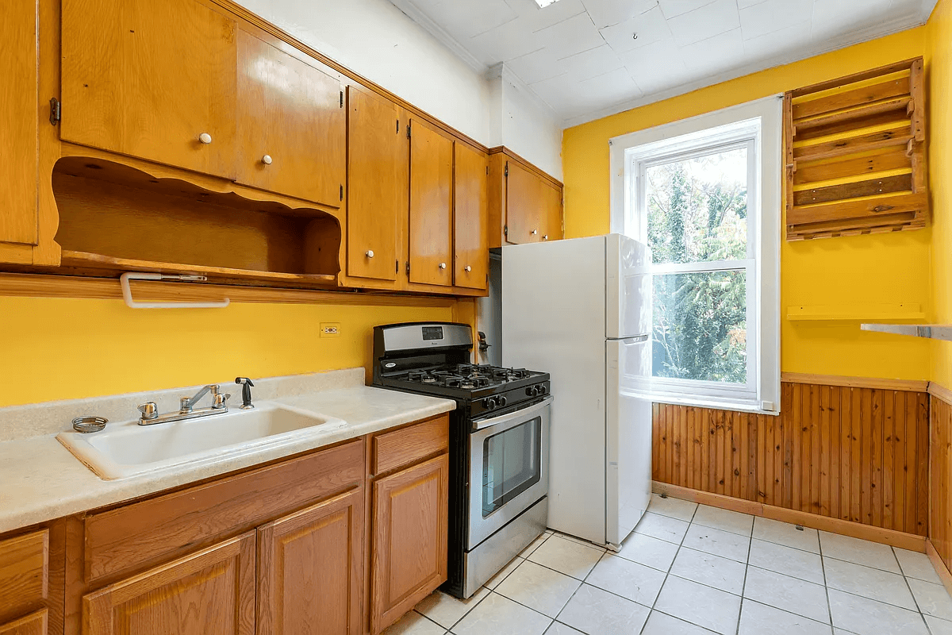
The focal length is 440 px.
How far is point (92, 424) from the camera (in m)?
1.371
